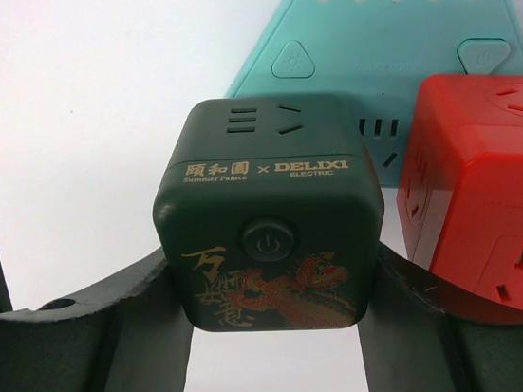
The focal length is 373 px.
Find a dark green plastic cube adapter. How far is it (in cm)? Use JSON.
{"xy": [268, 235], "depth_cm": 8.9}
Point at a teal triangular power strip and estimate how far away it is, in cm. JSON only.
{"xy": [346, 45], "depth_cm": 13.5}
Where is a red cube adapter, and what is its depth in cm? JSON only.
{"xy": [498, 188], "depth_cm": 8.8}
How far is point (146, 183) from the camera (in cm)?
20.7
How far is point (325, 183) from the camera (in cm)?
8.8
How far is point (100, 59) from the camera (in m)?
0.18
